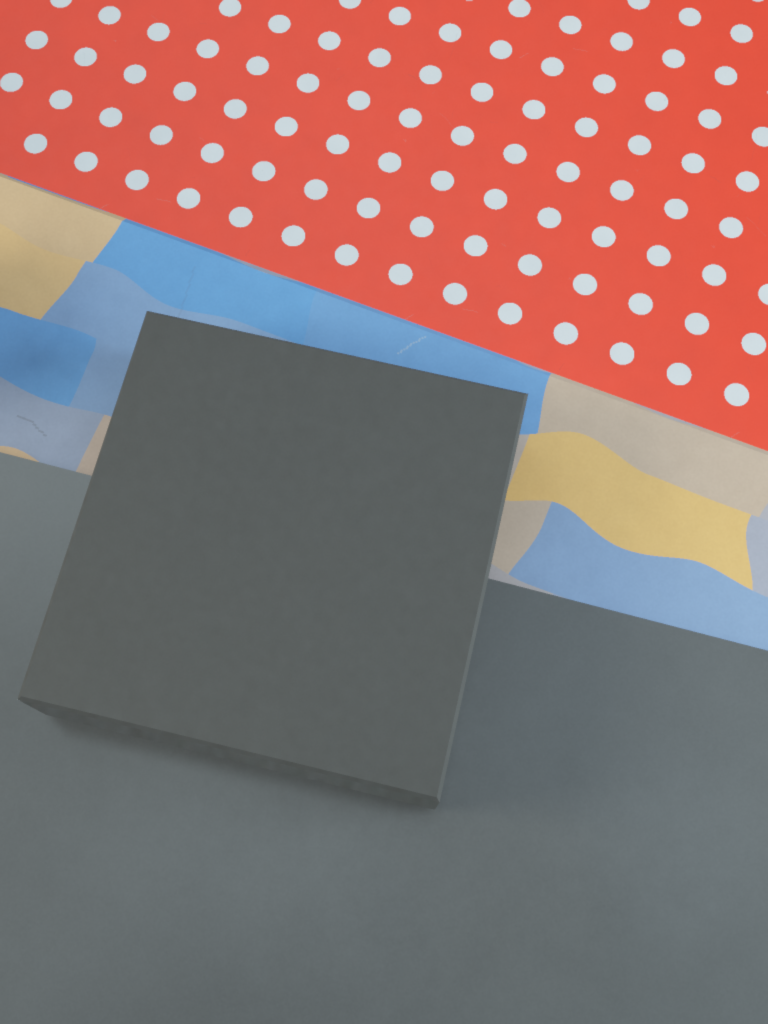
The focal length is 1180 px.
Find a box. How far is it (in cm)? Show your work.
Pixel: (281, 559)
Endpoints: (226, 758), (322, 349)
Size in the image = sqrt((322 - 226)^2 + (758 - 349)^2) = 420 px
Actual size: about 9.4 cm
Depth = focal length * actual size / size in the image = 1180 * 9.4 / 420 = 26.4 cm
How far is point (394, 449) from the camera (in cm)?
26.6
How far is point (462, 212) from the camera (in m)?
1.193
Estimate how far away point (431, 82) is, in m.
1.241
